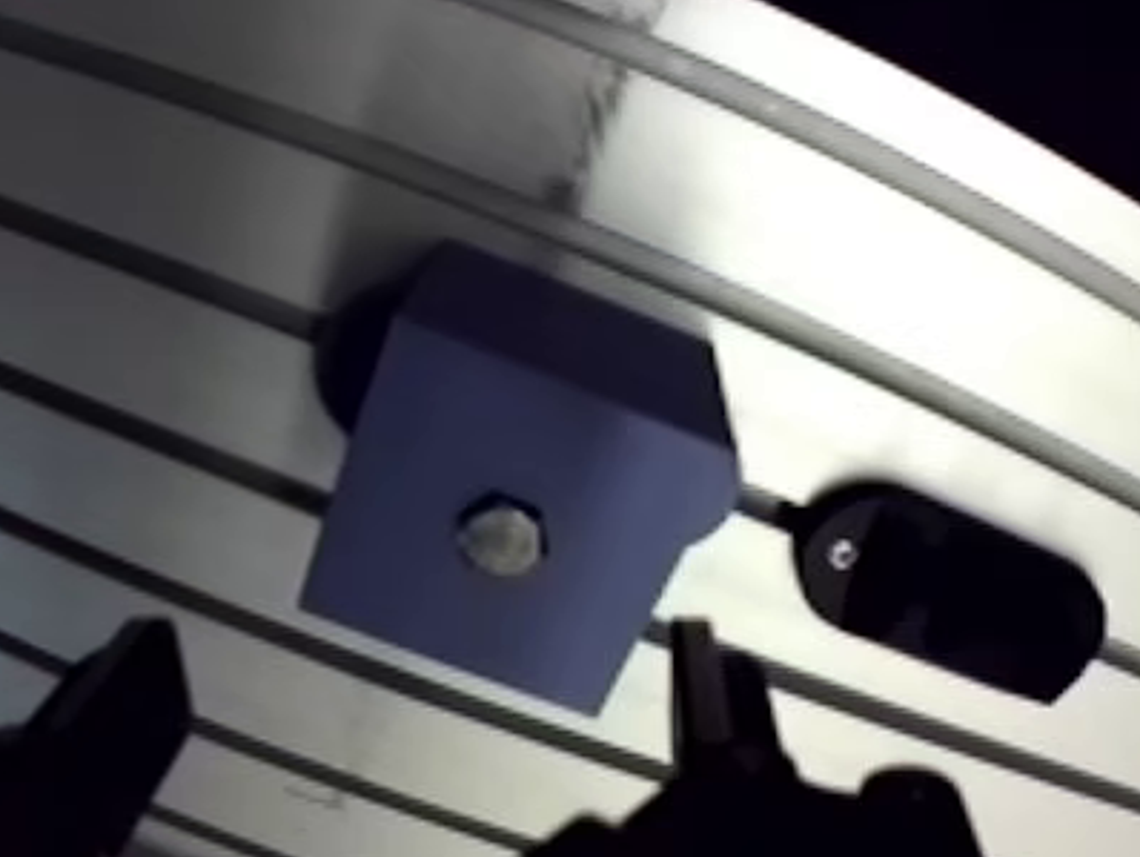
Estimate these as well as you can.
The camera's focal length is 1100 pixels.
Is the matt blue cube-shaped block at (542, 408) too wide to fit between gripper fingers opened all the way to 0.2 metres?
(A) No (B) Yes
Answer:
A
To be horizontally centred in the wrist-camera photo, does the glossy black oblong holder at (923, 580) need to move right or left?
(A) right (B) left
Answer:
B
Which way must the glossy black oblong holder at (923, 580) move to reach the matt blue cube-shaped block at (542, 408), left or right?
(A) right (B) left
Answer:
B
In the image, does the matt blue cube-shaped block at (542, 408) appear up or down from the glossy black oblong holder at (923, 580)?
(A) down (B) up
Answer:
B
